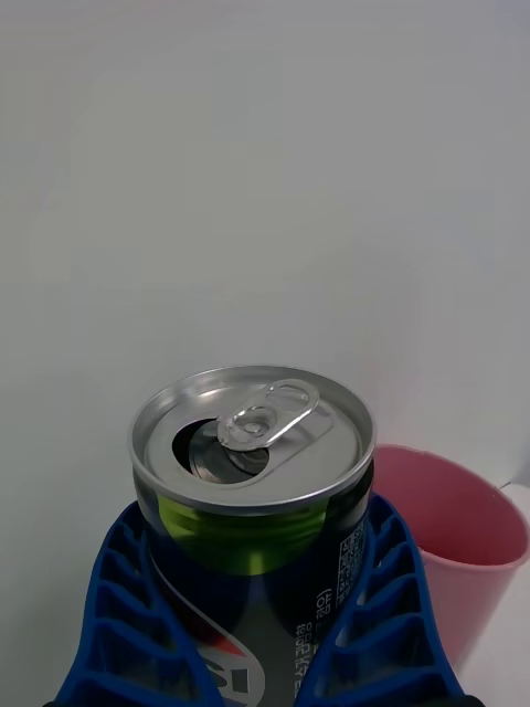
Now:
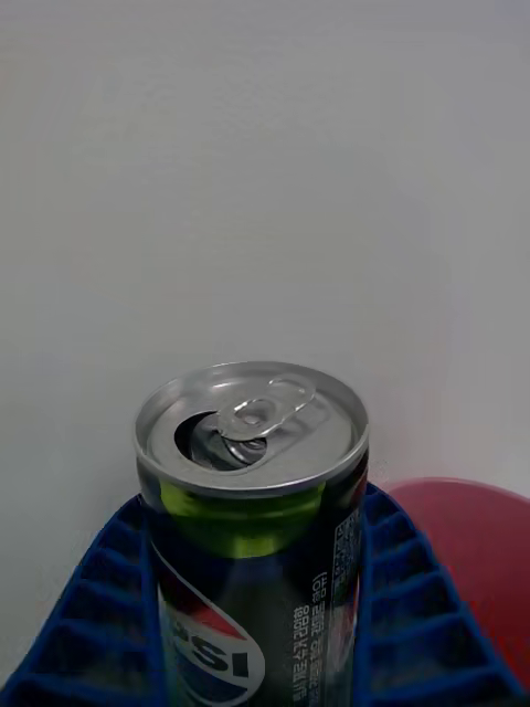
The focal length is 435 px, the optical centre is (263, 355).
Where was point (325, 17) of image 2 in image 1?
[382, 139]
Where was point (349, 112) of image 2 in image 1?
[386, 193]
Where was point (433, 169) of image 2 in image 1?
[427, 234]
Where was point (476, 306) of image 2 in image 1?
[440, 329]
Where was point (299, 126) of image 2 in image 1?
[358, 198]
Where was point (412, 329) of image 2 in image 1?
[398, 336]
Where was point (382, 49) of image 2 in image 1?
[410, 159]
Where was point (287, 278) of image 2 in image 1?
[333, 287]
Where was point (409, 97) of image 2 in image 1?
[420, 189]
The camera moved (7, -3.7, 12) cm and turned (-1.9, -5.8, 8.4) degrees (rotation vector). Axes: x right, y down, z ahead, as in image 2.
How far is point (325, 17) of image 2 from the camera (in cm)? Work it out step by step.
In image 1: (382, 139)
Lens distortion: small
Corrected for the turn = (382, 139) rotated by (1.9, 5.8, -8.4) degrees = (397, 95)
Shift in y = 95 − 17 = 78 px
Pixels from centre = 95 − 355 = -260 px
Depth = (focal length × move down − pixels from centre × move ahead) / shift = (435 × (-3.7) − (-260) × 12) / 78 = (-1609.5 − (-3120)) / 78 = 1510.5 / 78 = 19.4 cm
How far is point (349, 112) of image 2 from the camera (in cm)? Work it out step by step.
In image 1: (386, 193)
Lens distortion: small
Corrected for the turn = (386, 193) rotated by (1.9, 5.8, -8.4) degrees = (409, 150)
Shift in x = 409 − 349 = 60 px
Pixels from centre = 409 − 263 = 146 px
Depth = (focal length × move right − pixels from centre × move ahead) / shift = (435 × 7 − 146 × 12) / 60 = (3045 − 1752) / 60 = 1293 / 60 = 21.6 cm
